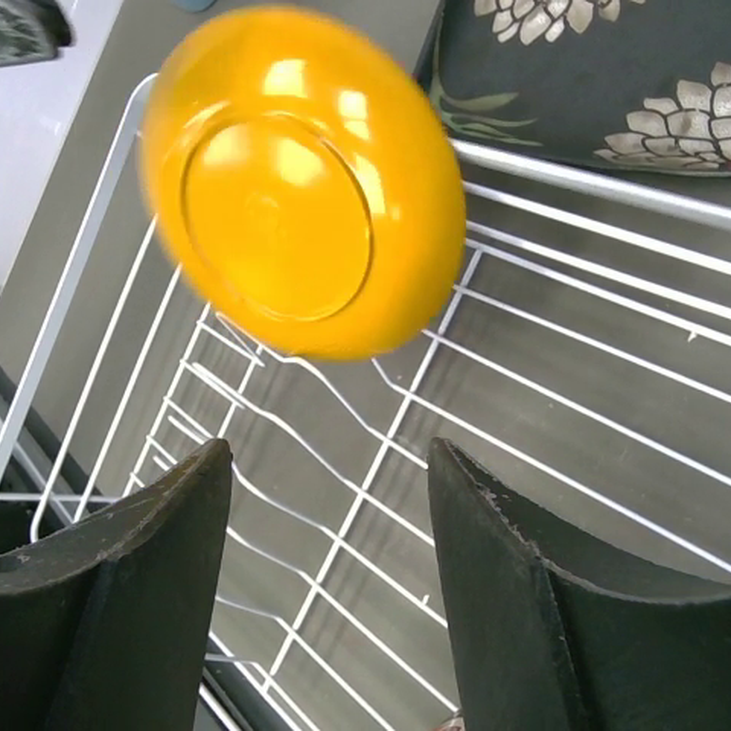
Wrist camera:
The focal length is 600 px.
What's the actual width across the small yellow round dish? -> 0.144 metres
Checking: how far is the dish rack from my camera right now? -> 0.274 metres
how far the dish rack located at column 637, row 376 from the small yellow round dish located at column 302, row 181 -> 0.175 metres
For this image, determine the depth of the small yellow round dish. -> 0.223 metres
